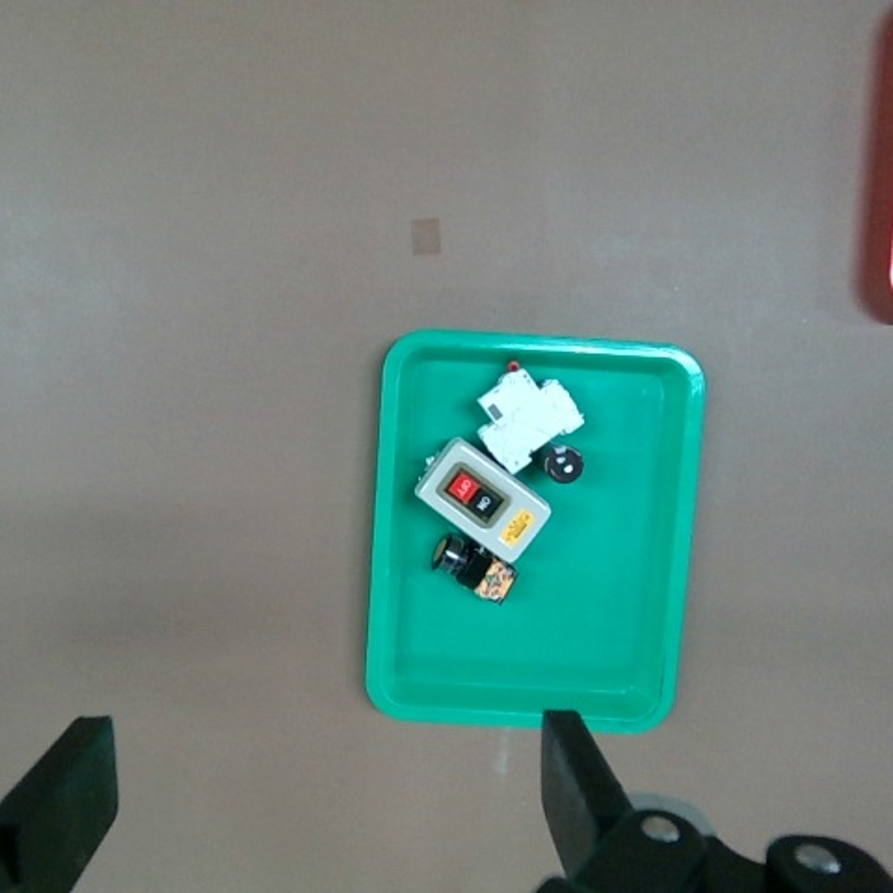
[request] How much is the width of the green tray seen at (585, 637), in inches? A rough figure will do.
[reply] About 10 inches.
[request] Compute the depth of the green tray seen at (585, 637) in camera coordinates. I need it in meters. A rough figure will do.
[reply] It's roughly 0.63 meters from the lens.
